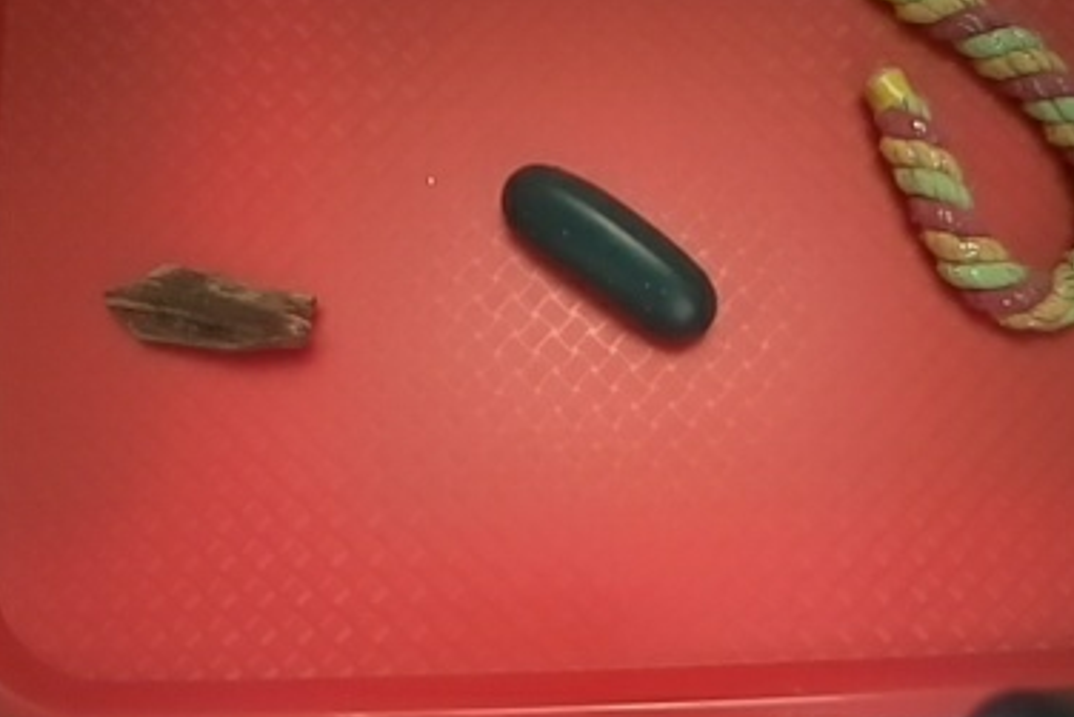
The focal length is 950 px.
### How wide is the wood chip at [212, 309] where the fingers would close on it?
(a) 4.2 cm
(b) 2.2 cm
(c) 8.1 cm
b

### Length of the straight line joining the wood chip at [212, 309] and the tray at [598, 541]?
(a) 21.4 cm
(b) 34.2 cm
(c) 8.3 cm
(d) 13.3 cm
d

